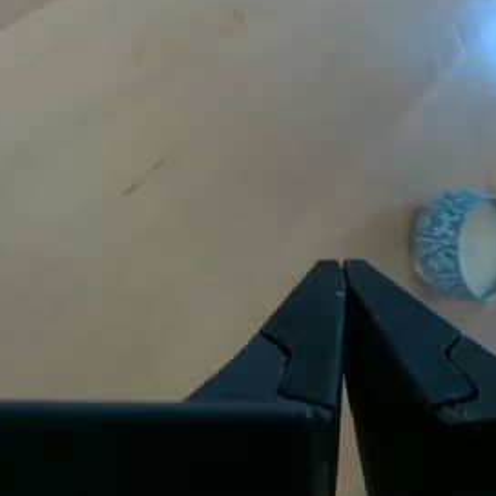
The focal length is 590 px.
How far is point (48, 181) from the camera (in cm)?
21.8
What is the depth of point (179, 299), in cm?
25.0
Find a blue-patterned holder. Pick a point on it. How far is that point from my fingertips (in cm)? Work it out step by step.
Where the fingertips would meet: pixel (337, 286), depth ≈ 11.0 cm
Blue-patterned holder: pixel (442, 216), depth ≈ 32.5 cm
Ahead = object depth - fingertip depth = 32.5 - 11.0 = 21.5 cm
Right of the fingertips ≈ 7.8 cm
Down from the fingertips ≈ -0.1 cm
Straight-line distance = √(ahead² + right² + down²) = √(21.5² + 7.8² + (-0.1)²) = 22.9 cm
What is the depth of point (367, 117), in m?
0.32
